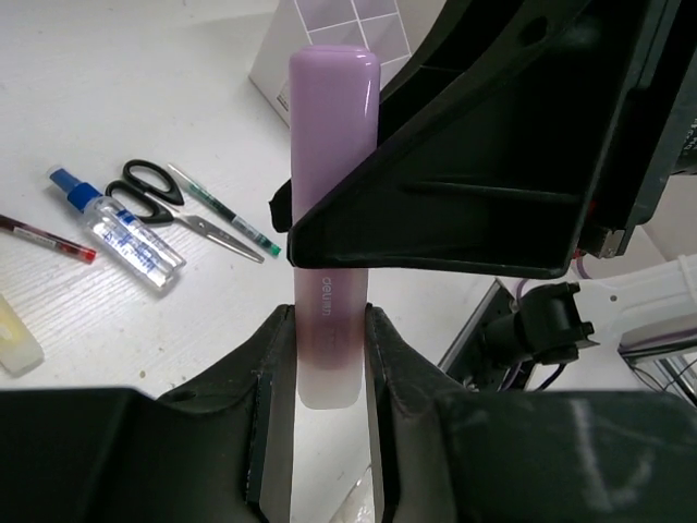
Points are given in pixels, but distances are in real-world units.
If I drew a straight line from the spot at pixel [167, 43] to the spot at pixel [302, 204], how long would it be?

about 48.0cm

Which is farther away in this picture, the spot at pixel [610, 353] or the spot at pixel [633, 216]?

the spot at pixel [610, 353]

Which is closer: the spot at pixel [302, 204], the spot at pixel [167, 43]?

the spot at pixel [302, 204]

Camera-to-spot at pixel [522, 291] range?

about 66.4cm

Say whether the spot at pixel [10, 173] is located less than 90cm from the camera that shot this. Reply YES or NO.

YES

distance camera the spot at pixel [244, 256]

about 43.6cm

